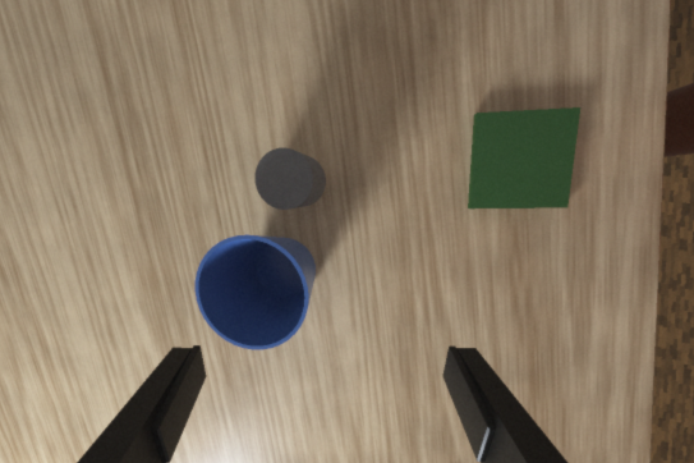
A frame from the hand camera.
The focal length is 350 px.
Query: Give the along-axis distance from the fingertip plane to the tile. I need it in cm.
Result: Still 19.0 centimeters.
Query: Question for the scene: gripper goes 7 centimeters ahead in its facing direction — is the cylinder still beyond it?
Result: Yes
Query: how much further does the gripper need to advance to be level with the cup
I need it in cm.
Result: Close to 19.4 centimeters.
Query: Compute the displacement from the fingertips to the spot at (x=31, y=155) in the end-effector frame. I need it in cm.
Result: Shift 29.7 centimeters to the left, 2.4 centimeters up and 28.0 centimeters forward.
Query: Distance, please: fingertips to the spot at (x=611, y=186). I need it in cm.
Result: 29.0 centimeters.
